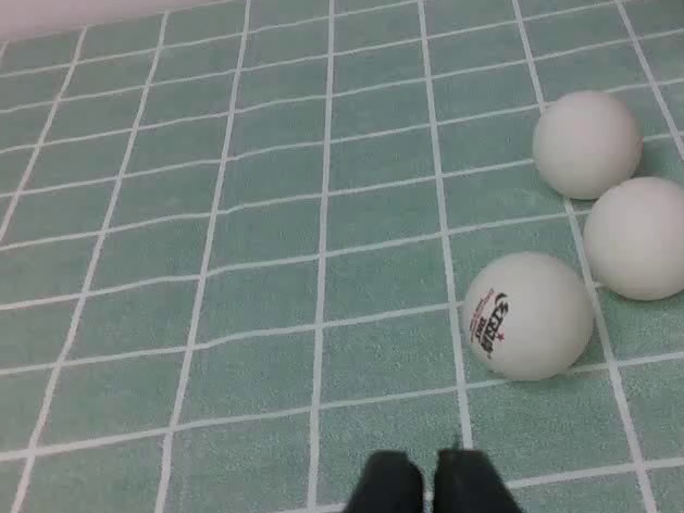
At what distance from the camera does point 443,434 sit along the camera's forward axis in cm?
29.9

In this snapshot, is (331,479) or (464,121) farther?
(464,121)

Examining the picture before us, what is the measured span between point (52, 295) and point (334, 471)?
151mm

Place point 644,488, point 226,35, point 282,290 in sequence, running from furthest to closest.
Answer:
point 226,35
point 282,290
point 644,488

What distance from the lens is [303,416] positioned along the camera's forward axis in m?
0.314

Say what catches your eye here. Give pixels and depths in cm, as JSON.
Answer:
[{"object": "printed ball", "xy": [526, 316], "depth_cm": 29.2}]

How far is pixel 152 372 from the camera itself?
34.2 cm

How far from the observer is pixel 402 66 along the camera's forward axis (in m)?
0.473

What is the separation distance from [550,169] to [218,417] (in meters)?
0.154

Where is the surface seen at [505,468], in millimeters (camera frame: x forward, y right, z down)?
(285, 48, 63)

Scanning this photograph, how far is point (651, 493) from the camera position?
269 millimetres

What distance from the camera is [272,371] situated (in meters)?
0.331

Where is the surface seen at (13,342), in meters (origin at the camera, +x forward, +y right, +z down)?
(0.370, -0.120, 0.032)

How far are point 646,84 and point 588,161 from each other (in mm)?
87

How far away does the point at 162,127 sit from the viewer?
0.469 metres

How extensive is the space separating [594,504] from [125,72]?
13.75 inches

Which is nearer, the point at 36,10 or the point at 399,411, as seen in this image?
the point at 399,411

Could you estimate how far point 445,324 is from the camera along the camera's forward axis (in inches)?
13.14
